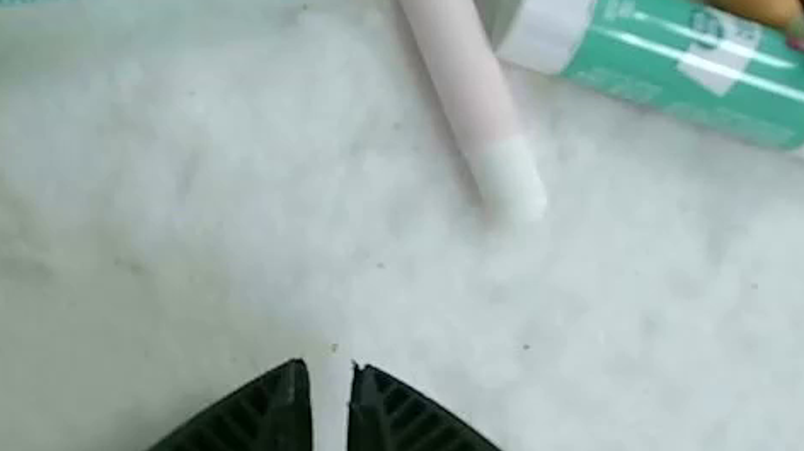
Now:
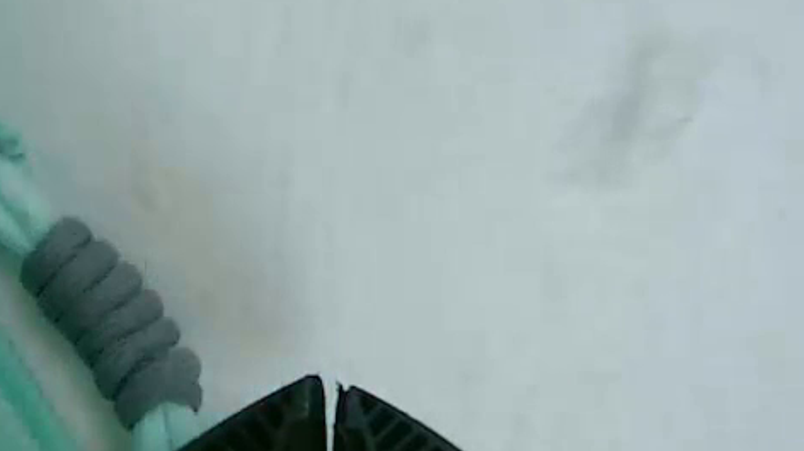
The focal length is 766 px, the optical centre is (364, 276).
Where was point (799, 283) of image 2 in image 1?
out of view
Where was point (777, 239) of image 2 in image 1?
out of view
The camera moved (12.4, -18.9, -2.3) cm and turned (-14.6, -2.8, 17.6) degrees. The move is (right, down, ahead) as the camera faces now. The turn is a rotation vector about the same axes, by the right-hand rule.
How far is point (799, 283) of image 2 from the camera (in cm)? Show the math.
Same point in image 1: out of view, so can't triangulate
Depth ≈ 19.3 cm
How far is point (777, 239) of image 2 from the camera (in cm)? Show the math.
Same point in image 1: out of view, so can't triangulate
Depth ≈ 19.1 cm
